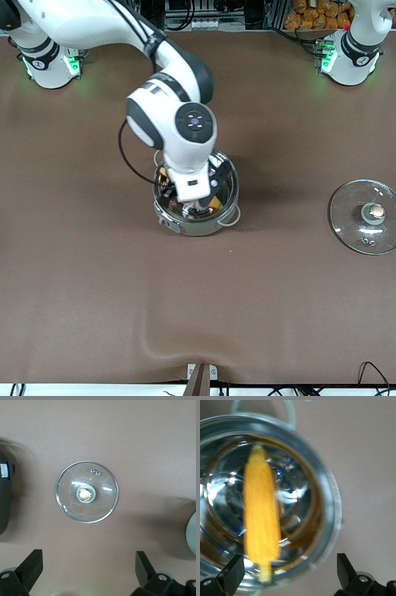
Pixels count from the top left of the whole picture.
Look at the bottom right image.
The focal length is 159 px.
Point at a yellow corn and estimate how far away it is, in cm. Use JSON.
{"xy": [261, 519], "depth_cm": 23.3}
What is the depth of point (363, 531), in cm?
36.7
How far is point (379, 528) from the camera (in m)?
0.366
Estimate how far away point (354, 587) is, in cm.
9.6
